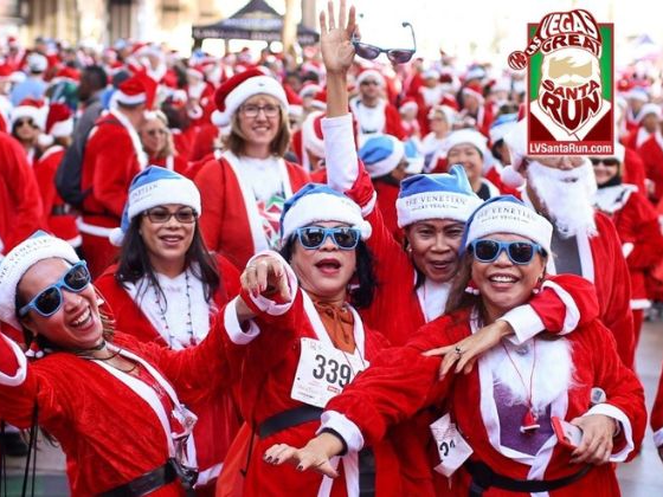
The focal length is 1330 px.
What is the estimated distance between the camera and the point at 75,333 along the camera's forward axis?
12.3 feet

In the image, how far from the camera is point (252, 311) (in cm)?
364

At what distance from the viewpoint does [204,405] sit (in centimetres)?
461

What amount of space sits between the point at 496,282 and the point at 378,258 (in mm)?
775

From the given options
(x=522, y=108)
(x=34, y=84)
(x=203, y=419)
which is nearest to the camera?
(x=203, y=419)

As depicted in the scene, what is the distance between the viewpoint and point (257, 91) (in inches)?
256

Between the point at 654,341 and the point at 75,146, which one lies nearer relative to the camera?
the point at 75,146

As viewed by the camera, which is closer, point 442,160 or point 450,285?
point 450,285

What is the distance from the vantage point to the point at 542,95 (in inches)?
155

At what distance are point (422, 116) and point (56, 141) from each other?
31.0ft

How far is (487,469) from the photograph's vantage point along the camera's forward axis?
3786 millimetres

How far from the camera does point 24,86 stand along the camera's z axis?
1817cm

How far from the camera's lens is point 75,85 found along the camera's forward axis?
16961mm

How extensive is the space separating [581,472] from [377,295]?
1.02 m

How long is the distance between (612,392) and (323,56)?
1.56 metres

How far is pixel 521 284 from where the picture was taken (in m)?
3.86

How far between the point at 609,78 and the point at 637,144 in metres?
12.8

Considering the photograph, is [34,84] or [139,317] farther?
[34,84]

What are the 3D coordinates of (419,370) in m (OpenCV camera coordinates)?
(0.25, 0.34, 3.71)

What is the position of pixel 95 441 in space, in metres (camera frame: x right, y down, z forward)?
(-0.66, 0.54, 3.71)

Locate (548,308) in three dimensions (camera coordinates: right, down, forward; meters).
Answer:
(0.62, 0.17, 3.78)

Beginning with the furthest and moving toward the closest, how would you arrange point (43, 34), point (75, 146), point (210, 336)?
point (43, 34) > point (75, 146) > point (210, 336)

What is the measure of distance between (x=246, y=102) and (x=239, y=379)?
106 inches
